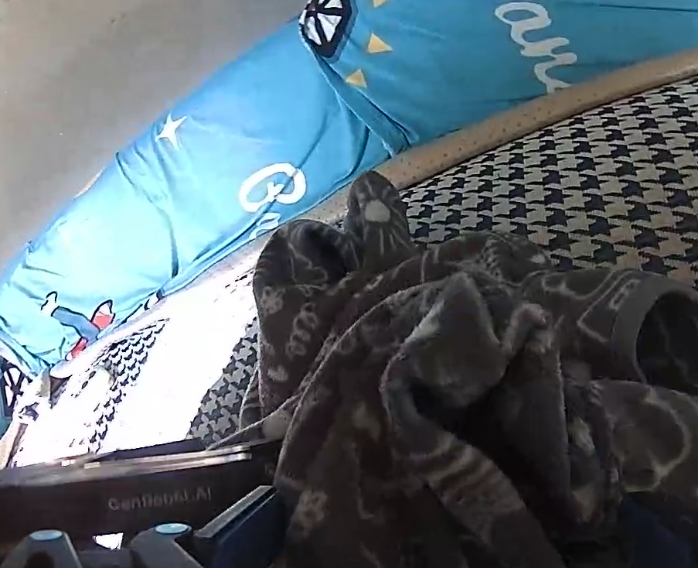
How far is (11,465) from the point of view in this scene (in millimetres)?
663

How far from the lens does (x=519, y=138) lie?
0.430 metres

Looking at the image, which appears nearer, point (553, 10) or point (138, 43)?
point (553, 10)

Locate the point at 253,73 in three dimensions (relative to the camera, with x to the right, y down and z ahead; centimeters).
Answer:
(-9.6, -20.1, 52.3)

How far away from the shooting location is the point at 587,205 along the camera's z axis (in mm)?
322

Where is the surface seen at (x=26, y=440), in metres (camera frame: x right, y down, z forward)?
(-0.454, 0.194, 0.686)

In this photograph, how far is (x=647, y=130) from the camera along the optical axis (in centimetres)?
33.7

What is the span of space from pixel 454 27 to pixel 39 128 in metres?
0.963

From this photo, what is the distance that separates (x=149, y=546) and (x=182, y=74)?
4.563ft

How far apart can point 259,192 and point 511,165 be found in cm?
26.5

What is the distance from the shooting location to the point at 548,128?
418mm

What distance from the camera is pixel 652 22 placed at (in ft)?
1.240

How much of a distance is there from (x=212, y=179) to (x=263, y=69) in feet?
0.414

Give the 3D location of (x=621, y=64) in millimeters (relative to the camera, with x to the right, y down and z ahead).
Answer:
(208, -183, 402)

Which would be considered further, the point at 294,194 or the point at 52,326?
the point at 52,326

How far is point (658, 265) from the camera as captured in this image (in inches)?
10.28

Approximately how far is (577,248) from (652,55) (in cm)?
21.4

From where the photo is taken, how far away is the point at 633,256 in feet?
0.902

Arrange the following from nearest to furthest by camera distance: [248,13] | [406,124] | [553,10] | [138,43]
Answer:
[553,10]
[406,124]
[138,43]
[248,13]

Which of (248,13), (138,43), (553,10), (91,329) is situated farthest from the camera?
(248,13)

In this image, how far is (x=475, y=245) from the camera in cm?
24.8

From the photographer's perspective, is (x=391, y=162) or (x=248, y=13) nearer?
(x=391, y=162)

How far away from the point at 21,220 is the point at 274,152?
0.750 meters
